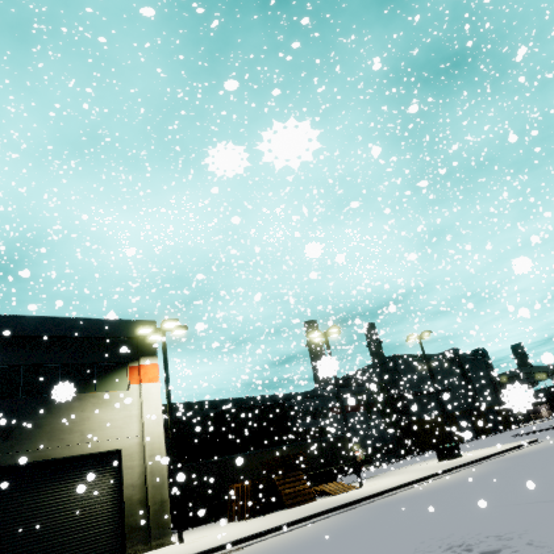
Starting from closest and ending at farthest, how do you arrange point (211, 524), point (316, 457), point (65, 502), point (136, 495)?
point (65, 502), point (136, 495), point (211, 524), point (316, 457)

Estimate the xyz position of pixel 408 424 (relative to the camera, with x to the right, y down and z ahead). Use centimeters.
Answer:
(2126, 2367, 6473)

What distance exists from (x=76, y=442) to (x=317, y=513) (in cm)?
1109

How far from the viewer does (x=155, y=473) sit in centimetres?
2039

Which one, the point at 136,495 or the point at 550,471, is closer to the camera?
the point at 550,471

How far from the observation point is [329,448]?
34.7 meters

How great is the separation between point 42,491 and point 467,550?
57.6 feet

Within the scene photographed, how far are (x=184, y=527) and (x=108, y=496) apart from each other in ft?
38.0

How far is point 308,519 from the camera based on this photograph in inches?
659

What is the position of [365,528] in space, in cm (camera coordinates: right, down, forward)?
(273, 766, 1234)

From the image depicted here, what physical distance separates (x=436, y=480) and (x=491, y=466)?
3198mm

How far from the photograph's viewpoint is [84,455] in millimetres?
19558

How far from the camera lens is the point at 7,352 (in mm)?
19725

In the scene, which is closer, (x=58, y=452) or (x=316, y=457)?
(x=58, y=452)

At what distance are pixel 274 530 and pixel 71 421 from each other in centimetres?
1040

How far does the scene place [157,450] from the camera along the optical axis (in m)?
20.9

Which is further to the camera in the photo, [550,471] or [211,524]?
[211,524]

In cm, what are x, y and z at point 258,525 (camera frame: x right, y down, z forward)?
(-69, 1057, 1762)

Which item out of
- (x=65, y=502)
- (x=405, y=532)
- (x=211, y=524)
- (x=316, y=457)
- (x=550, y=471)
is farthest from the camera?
(x=316, y=457)

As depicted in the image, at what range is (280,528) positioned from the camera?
1594cm

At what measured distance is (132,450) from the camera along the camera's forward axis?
20.5 metres

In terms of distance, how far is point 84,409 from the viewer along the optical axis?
2026cm

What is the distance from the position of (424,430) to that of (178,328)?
186ft
